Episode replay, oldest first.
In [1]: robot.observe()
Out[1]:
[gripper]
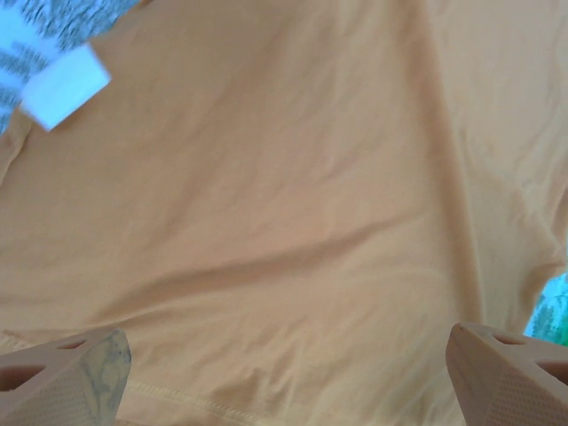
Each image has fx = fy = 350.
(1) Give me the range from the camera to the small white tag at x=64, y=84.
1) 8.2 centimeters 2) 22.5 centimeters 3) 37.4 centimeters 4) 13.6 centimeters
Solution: 4) 13.6 centimeters
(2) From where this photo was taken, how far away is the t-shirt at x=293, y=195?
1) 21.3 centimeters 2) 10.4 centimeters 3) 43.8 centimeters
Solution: 1) 21.3 centimeters
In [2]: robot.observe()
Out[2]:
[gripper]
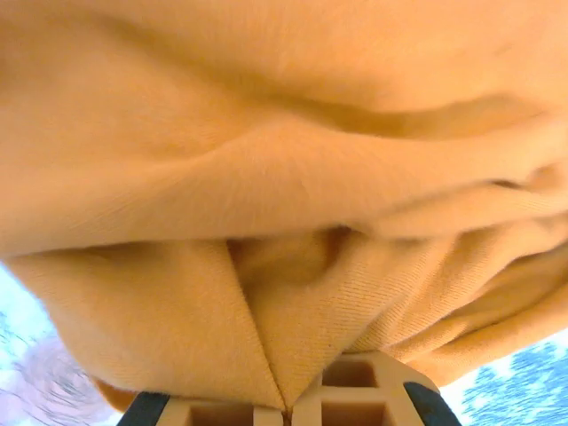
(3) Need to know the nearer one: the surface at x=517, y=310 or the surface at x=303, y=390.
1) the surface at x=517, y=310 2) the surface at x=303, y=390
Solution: 2) the surface at x=303, y=390
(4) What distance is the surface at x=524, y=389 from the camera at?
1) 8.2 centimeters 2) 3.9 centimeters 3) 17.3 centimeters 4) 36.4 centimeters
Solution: 3) 17.3 centimeters
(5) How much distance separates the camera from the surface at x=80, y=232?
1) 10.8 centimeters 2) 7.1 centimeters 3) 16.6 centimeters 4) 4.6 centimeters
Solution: 2) 7.1 centimeters
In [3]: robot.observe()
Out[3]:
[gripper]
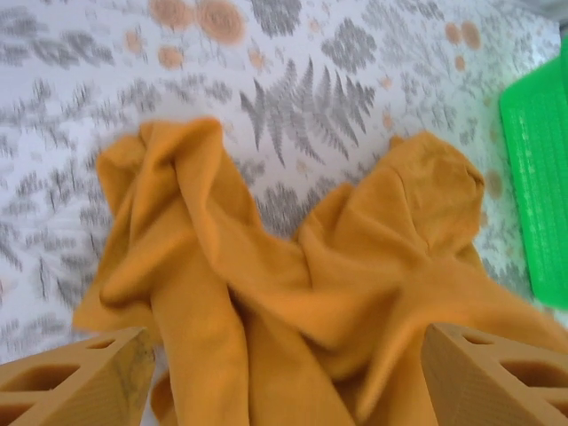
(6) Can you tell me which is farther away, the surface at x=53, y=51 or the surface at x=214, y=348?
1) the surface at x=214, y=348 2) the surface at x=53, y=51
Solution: 2) the surface at x=53, y=51
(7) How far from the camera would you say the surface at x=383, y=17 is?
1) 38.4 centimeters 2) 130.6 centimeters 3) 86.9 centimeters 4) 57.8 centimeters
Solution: 1) 38.4 centimeters
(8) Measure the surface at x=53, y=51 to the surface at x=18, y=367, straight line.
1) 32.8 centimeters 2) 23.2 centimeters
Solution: 2) 23.2 centimeters
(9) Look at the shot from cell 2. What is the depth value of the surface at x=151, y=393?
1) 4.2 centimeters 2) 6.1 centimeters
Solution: 2) 6.1 centimeters
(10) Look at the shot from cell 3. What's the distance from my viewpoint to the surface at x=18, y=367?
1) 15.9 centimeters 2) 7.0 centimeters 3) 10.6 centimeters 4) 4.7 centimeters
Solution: 2) 7.0 centimeters
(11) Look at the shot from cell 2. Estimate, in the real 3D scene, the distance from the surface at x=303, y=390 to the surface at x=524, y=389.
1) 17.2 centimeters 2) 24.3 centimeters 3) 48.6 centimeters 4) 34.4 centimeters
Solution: 1) 17.2 centimeters
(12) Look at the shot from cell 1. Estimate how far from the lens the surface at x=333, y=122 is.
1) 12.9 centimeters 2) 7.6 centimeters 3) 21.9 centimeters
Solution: 3) 21.9 centimeters
